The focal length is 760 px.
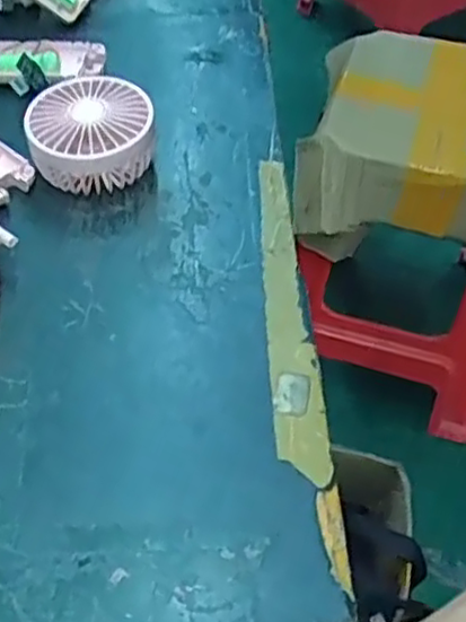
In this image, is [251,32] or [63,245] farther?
[251,32]

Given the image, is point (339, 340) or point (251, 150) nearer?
point (251, 150)

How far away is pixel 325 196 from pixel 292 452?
0.629 m

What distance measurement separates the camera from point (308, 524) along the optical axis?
37.8cm

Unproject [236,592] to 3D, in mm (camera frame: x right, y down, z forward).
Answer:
(2, 133, 355)

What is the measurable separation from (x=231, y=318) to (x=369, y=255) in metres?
1.067

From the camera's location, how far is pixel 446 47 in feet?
3.751

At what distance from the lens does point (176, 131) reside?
1.884ft

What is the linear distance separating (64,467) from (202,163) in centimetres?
25.5

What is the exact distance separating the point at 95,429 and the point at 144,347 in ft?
0.202

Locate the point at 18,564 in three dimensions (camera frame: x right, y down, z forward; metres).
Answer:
(-0.105, 0.125, 0.361)

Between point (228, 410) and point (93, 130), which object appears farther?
point (93, 130)

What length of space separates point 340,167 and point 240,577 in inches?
26.96

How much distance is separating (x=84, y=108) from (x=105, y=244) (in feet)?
0.317

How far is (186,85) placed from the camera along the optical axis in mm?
613

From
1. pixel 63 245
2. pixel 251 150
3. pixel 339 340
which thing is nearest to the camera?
pixel 63 245

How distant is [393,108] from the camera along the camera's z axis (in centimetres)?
111.0

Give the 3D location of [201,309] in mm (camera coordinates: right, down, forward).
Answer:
(-20, -1, 466)

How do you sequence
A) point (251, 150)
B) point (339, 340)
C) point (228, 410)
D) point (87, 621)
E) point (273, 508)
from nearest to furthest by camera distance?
point (87, 621) < point (273, 508) < point (228, 410) < point (251, 150) < point (339, 340)

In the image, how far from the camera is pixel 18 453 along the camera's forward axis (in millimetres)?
400

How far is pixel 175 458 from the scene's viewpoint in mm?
404

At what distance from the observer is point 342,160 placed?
3.148 feet

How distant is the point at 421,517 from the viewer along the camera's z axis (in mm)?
1201
